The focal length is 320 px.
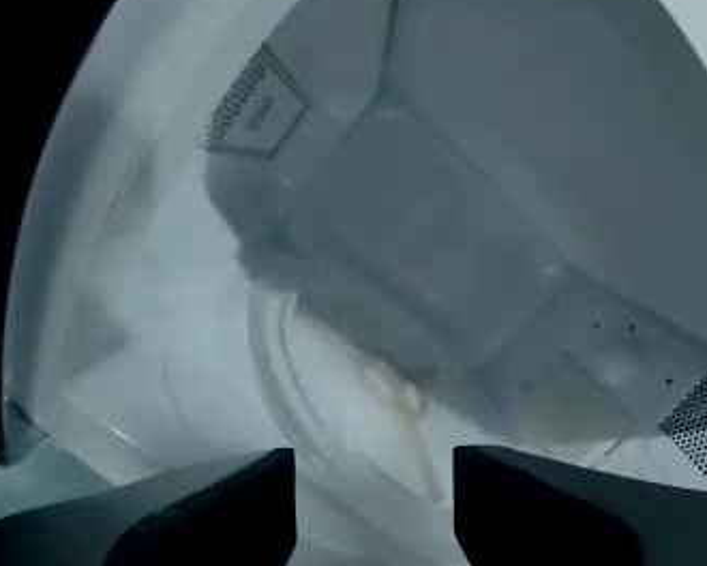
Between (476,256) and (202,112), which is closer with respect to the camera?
(202,112)

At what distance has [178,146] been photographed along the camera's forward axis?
67mm

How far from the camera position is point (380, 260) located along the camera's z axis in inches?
12.61

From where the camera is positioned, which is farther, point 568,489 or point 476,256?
point 476,256

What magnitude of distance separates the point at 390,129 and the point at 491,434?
0.296 m

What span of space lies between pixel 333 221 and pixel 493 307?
0.190 metres

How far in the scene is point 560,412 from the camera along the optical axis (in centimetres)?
24.1

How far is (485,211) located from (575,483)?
28.2cm

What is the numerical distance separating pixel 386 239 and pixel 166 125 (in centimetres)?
26.6

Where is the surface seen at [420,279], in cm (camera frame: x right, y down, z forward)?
(6.8, -0.3, 32.4)

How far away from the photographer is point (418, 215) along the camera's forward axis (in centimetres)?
30.3

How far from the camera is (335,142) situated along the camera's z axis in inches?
10.96

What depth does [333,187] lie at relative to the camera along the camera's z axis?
0.301 meters

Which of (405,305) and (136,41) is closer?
(136,41)

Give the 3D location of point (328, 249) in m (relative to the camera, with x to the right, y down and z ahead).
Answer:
(-0.024, -0.033, 0.318)

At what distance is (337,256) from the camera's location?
12.59 inches

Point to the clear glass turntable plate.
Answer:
(324, 391)

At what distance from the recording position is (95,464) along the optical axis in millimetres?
85
